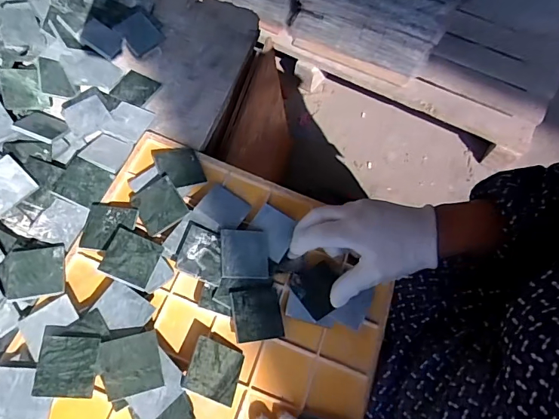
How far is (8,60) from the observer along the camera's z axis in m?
0.479

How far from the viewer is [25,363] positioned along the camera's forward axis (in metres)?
0.363

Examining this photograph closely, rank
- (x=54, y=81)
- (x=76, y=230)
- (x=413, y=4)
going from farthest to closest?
1. (x=413, y=4)
2. (x=54, y=81)
3. (x=76, y=230)

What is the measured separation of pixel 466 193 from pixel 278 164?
1.536 ft

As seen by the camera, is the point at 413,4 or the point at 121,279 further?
the point at 413,4

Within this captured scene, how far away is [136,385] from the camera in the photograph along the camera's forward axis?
1.183 ft

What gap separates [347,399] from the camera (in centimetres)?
41.7

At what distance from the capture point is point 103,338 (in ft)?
1.226

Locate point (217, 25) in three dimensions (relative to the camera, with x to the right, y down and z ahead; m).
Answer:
(-0.089, -0.265, 0.609)

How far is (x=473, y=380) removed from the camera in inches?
14.00

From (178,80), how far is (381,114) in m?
0.777

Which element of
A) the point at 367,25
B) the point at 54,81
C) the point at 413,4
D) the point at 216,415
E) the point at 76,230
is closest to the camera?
the point at 216,415

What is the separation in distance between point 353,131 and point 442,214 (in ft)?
2.621

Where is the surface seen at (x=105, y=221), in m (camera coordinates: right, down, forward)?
(-0.180, 0.013, 0.430)

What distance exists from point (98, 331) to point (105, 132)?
0.239 metres

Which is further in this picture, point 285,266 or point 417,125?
point 417,125

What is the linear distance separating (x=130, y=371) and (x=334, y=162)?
0.838m

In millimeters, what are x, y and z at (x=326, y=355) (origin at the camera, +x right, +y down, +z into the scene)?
(46, 145, 428)

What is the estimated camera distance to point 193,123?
1.720 feet

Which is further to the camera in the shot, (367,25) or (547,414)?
(367,25)

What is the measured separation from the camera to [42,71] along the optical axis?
49.2 cm

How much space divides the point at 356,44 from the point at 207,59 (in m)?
0.680

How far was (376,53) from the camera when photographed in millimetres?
1131
